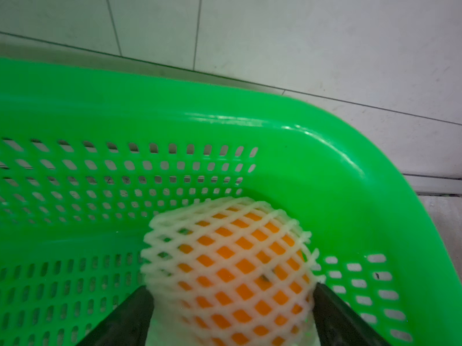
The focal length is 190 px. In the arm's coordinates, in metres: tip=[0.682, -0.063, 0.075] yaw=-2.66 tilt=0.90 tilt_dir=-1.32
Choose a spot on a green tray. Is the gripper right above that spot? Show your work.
Green tray: pixel (338, 167)
Going straight down, the gripper lands at: (234, 289)
Offset right in the image ~ 0.039 m
Offset up in the image ~ 0.049 m
Image right, in the arm's axes = (cos(yaw), sin(yaw)) = (cos(-2.66), sin(-2.66)) = (-0.886, -0.463)
Image up, in the arm's axes = (-sin(yaw), cos(yaw)) = (0.463, -0.886)
Move = offset right * image right + offset up * image up = 0.039 * (-0.886, -0.463) + 0.049 * (0.463, -0.886) = (-0.012, -0.061) m
Goal = tip + move = (0.682, -0.063) + (-0.012, -0.061) = (0.670, -0.124) m
Distance to move = sqrt((-0.012)**2 + (-0.061)**2) = 0.062 m
Lined up (within 0.02 m)? 0.062 >= 0.02, so no
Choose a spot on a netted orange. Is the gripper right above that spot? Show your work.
Netted orange: pixel (225, 252)
Going straight down, the gripper lands at: (234, 289)
Offset right in the image ~ -0.009 m
Offset up in the image ~ 0.016 m
Image right, in the arm's axes = (cos(yaw), sin(yaw)) = (cos(-2.66), sin(-2.66)) = (-0.886, -0.463)
Image up, in the arm's axes = (-sin(yaw), cos(yaw)) = (0.463, -0.886)
Move = offset right * image right + offset up * image up = -0.009 * (-0.886, -0.463) + 0.016 * (0.463, -0.886) = (0.015, -0.010) m
Goal = tip + move = (0.682, -0.063) + (0.015, -0.010) = (0.697, -0.073) m
Distance to move = sqrt(0.015**2 + (-0.010)**2) = 0.018 m
Lined up (within 0.02 m)? 0.018 < 0.02, so yes
